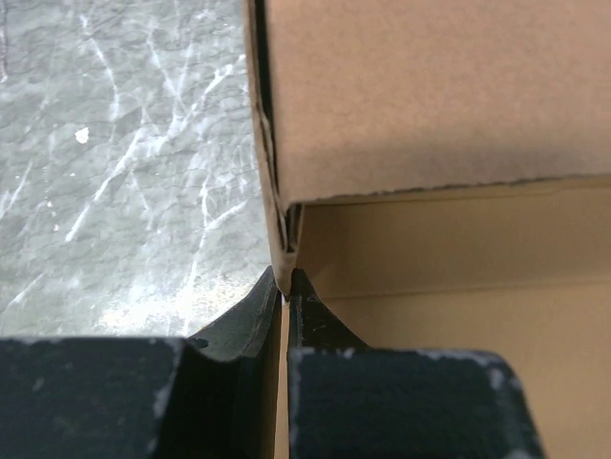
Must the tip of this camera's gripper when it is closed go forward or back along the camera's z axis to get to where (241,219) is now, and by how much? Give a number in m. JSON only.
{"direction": "forward", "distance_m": 0.083}

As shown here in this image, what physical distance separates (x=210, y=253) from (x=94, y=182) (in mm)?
87

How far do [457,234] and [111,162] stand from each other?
22.3 cm

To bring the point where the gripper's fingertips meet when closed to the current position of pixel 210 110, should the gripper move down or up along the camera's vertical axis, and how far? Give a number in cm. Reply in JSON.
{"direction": "up", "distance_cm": 9.8}

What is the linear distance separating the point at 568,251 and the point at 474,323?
0.077m

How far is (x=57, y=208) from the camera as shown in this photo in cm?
22.7

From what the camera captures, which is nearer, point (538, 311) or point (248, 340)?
point (248, 340)

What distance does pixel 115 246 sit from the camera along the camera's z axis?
0.225 meters

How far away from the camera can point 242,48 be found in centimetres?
25.8

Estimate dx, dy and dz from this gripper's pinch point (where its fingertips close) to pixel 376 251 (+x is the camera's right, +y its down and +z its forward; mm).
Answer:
(50, -5, 80)

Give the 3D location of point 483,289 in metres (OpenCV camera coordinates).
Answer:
(0.109, 0.035, 0.227)

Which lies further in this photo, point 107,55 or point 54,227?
point 107,55

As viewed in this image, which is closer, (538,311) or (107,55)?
(538,311)

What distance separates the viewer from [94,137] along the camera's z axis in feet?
0.782

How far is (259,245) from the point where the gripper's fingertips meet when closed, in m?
0.083

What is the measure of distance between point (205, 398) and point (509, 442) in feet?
0.099

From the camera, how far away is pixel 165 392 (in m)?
0.032

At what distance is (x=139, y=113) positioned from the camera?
24.4 cm

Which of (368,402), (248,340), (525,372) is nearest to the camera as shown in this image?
(368,402)

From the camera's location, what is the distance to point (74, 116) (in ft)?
0.790

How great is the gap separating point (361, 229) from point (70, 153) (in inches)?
7.49

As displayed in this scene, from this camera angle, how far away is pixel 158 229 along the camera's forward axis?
228 millimetres

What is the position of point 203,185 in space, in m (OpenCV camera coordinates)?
(-0.063, -0.029, 0.235)

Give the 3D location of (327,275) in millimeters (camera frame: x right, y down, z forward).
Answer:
(14, 26, 225)

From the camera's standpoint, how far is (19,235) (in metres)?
0.223

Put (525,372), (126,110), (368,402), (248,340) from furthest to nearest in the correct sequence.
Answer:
(126,110)
(525,372)
(248,340)
(368,402)
